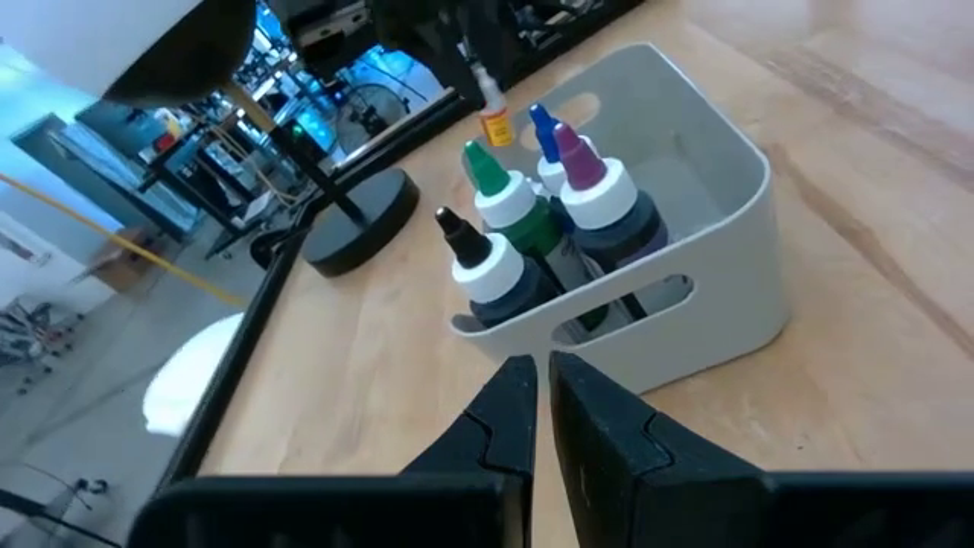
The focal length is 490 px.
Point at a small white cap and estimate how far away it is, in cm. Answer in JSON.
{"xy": [489, 280], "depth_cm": 20.1}
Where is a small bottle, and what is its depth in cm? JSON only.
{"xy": [495, 121], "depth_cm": 30.1}
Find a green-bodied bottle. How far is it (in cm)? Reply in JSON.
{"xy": [515, 210], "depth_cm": 23.5}
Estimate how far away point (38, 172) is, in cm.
438.7
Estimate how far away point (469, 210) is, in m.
0.48
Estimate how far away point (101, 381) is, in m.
3.76
